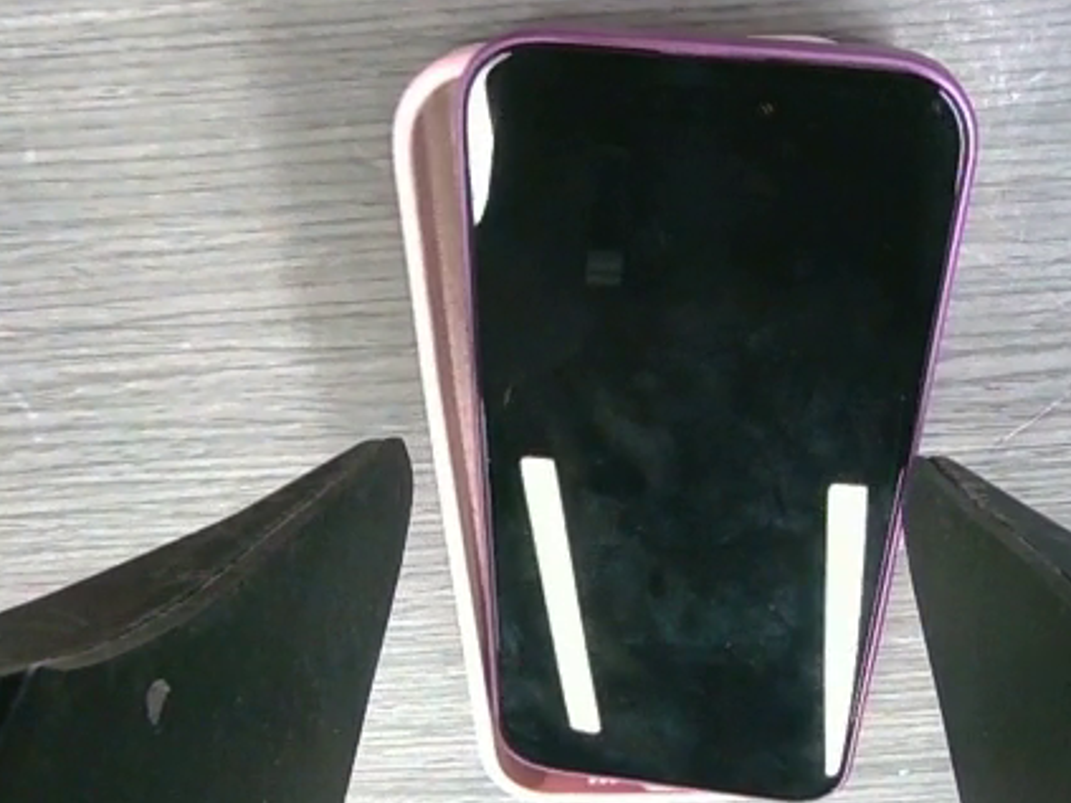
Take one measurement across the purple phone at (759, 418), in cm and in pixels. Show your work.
True size ≈ 6.9 cm
Edge pixels: (479, 407), (919, 425)
Size in the image = √((919 − 479)² + (425 − 407)²) = 440 px
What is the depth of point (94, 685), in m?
0.070
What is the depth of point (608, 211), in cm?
14.1
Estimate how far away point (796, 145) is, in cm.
13.5
